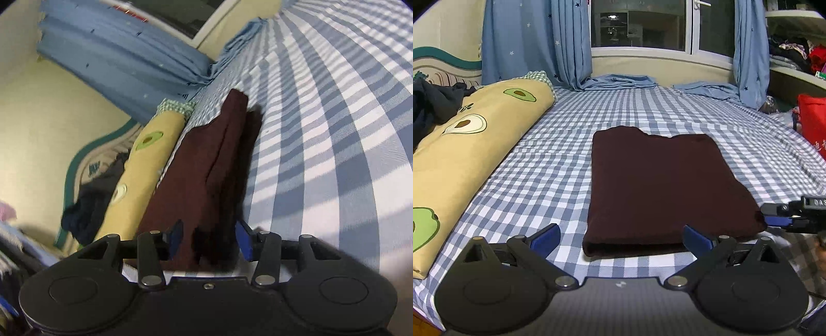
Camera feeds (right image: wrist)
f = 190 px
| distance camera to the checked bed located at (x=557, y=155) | 47.5 cm |
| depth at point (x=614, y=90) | 118.8 cm |
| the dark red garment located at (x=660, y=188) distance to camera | 31.9 cm |
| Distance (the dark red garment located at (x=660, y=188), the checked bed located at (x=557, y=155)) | 29.1 cm |
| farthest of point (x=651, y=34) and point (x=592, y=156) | Point (x=651, y=34) |
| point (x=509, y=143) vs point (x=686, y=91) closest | Point (x=509, y=143) |
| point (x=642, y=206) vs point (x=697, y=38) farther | Point (x=697, y=38) |
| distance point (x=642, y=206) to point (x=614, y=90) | 110.4 cm |
